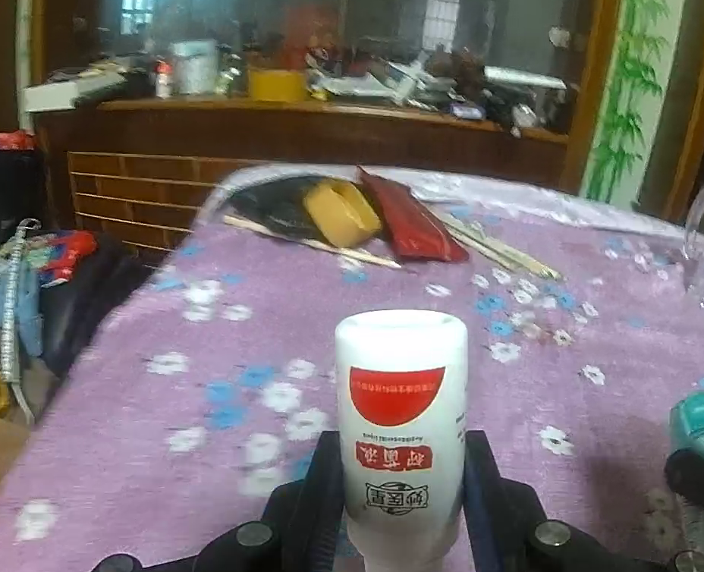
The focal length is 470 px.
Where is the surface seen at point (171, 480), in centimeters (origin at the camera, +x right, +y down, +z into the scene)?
(-9.9, 10.0, 22.0)

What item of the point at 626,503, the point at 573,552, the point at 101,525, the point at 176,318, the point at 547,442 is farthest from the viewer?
the point at 176,318

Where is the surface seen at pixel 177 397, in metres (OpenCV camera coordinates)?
(-0.111, 0.068, 0.273)

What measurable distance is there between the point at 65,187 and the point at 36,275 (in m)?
0.310

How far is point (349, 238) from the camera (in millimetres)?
454

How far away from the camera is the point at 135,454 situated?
0.231m

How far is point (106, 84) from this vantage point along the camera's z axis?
2.784ft

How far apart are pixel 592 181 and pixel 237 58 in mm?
833

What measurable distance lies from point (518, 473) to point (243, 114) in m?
0.770

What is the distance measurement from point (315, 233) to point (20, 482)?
338 millimetres

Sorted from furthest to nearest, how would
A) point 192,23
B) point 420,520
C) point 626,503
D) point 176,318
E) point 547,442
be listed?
point 192,23 > point 176,318 > point 547,442 > point 626,503 > point 420,520

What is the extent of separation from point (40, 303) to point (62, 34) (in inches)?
27.39

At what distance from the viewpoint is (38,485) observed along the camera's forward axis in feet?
0.650

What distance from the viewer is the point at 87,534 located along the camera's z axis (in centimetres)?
18.1

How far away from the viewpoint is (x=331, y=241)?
0.450 m

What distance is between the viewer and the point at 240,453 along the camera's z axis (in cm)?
24.3

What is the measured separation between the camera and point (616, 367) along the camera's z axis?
0.330 m

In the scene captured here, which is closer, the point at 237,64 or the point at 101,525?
the point at 101,525

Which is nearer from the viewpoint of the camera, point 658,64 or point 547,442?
point 547,442

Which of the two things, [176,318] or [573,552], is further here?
[176,318]

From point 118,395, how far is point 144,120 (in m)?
0.771

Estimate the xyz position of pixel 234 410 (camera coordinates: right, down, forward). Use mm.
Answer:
(-73, 74, 269)

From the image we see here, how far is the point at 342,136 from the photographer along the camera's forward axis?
2.635 ft
